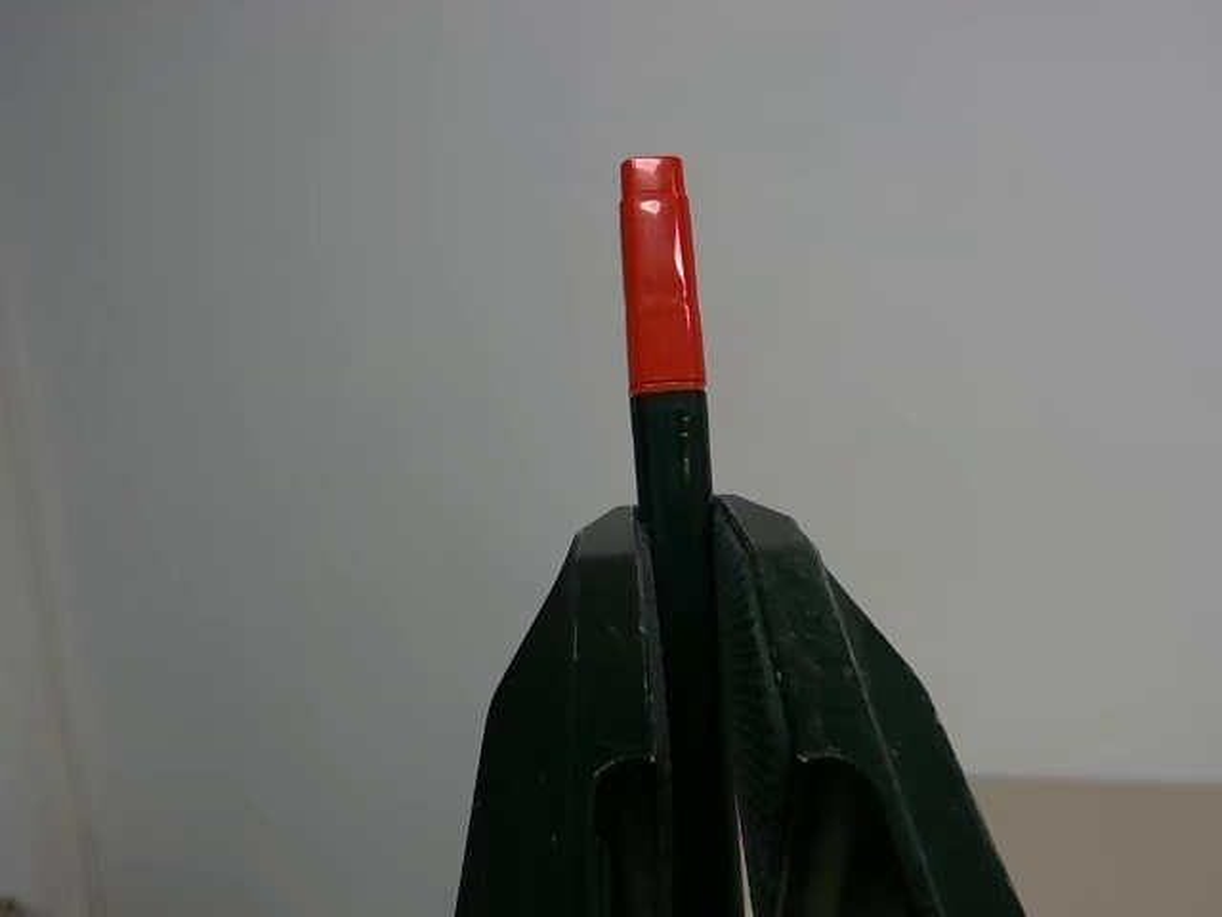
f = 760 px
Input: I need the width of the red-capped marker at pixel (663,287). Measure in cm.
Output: Approximately 1.0cm
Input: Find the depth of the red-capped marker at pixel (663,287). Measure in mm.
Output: Approximately 104mm
